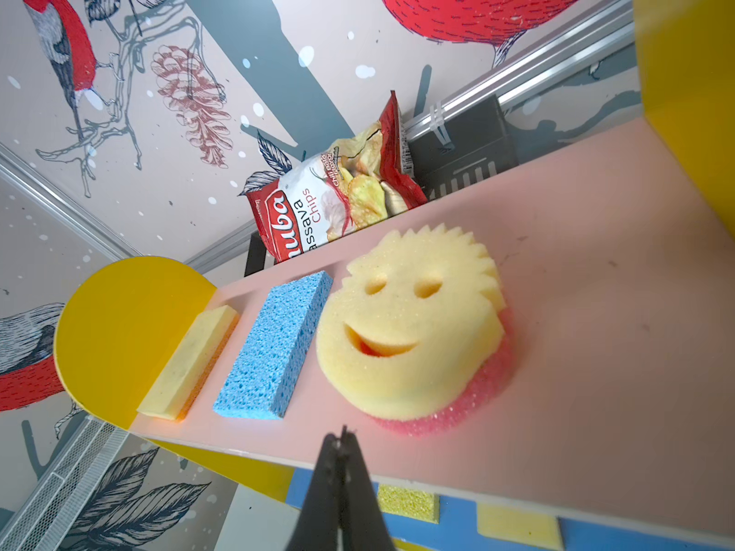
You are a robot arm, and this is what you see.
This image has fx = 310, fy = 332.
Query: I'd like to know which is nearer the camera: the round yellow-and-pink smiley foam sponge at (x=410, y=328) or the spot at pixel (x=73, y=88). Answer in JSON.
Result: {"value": "round yellow-and-pink smiley foam sponge at (x=410, y=328)"}
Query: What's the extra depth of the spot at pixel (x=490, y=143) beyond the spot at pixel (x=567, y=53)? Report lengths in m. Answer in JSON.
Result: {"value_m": 0.057}
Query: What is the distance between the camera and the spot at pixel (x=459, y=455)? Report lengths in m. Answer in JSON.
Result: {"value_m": 0.139}
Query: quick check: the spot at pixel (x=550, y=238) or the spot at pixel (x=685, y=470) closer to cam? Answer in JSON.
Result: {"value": "spot at pixel (x=685, y=470)"}
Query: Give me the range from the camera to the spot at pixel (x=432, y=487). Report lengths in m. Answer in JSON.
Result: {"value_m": 0.138}
